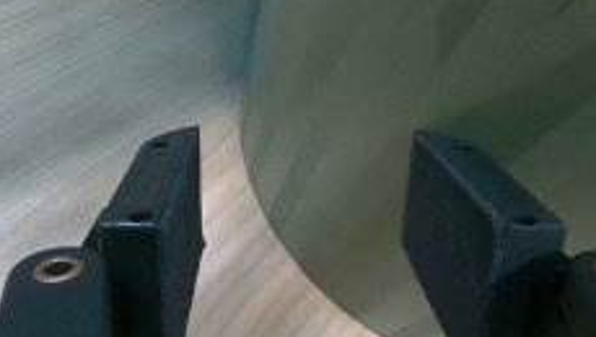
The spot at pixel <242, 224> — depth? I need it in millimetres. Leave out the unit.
178

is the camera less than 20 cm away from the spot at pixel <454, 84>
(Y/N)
Y

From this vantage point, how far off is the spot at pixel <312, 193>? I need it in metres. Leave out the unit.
0.154

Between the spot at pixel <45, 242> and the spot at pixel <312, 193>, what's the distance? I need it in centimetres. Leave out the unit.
7.7

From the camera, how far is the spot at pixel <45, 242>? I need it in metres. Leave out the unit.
0.155

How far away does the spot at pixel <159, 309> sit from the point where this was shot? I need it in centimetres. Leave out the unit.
7.6

